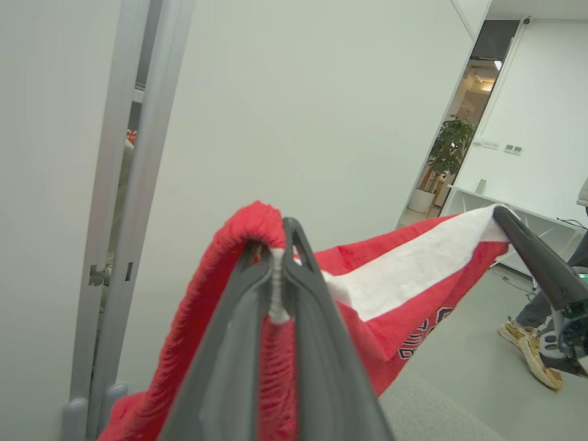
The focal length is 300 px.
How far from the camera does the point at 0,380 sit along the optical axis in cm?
37.1

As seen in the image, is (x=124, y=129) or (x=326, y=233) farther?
(x=326, y=233)

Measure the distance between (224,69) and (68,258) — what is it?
0.348 metres

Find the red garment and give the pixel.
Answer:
[402, 281]

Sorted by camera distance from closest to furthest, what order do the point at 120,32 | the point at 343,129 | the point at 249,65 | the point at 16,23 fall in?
the point at 16,23, the point at 120,32, the point at 249,65, the point at 343,129

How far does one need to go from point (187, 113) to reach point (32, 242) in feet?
0.867

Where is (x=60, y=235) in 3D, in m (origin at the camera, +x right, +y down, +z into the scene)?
(-0.304, 0.020, 0.358)

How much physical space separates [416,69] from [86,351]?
37.95 inches

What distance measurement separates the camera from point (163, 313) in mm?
531

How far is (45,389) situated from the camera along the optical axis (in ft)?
1.392

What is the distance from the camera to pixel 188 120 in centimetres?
42.0

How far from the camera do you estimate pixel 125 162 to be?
0.386m

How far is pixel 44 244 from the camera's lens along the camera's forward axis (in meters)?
0.349

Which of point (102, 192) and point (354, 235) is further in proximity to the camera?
point (354, 235)

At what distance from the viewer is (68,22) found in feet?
0.911

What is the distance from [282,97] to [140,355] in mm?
543

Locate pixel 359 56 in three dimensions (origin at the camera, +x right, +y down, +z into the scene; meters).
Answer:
(0.137, -0.342, 0.618)

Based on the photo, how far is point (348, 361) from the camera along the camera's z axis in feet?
0.197
